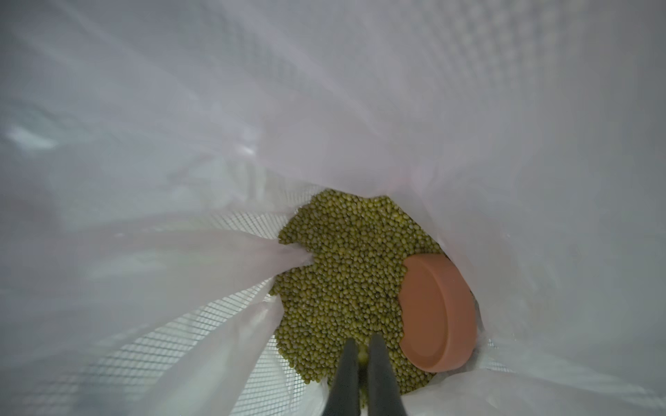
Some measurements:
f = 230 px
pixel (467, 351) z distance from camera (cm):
16.3
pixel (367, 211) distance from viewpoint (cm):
18.8
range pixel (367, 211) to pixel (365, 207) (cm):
0.3
